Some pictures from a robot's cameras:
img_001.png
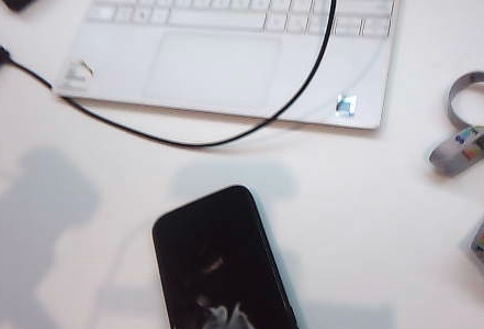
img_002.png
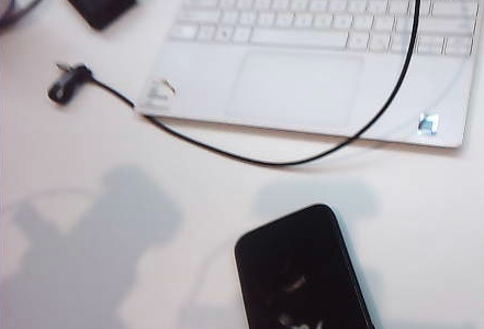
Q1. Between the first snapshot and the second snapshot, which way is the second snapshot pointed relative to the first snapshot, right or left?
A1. left

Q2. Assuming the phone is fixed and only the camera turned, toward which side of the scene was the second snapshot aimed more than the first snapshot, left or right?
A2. left

